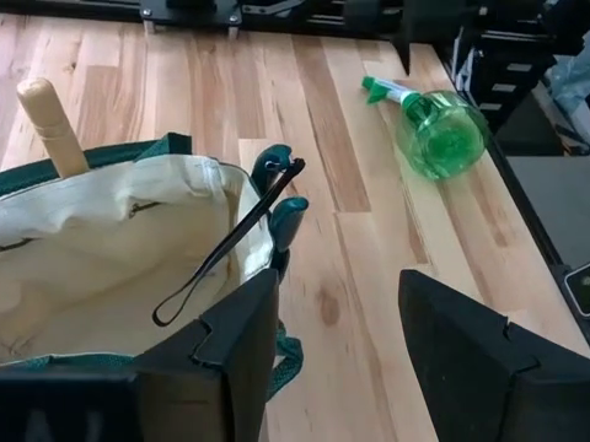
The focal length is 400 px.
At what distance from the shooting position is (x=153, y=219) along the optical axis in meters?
0.26

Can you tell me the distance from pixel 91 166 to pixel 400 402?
0.944 feet

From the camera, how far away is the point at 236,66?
513mm

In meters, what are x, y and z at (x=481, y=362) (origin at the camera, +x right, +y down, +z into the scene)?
(0.031, 0.023, 0.064)

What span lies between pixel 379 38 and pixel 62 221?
21.25 inches

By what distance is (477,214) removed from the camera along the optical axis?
0.45 m

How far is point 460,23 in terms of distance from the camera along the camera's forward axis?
1.201ft

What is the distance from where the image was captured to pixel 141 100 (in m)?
0.45

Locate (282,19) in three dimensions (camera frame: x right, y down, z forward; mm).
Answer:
(-18, -282, 555)

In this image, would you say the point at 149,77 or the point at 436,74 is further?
the point at 436,74

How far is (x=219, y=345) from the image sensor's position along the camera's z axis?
0.07 metres

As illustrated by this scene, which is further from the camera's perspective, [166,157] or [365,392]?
[365,392]

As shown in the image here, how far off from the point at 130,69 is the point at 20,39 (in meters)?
0.13

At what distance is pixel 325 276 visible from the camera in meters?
0.37

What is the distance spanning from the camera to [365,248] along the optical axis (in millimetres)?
397

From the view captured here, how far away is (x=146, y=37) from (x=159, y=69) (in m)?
0.06

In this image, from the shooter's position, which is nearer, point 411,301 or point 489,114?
point 411,301

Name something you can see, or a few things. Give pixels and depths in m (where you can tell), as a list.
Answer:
- pruning shears (287, 221)
- wooden trowel handle (52, 123): 0.204 m
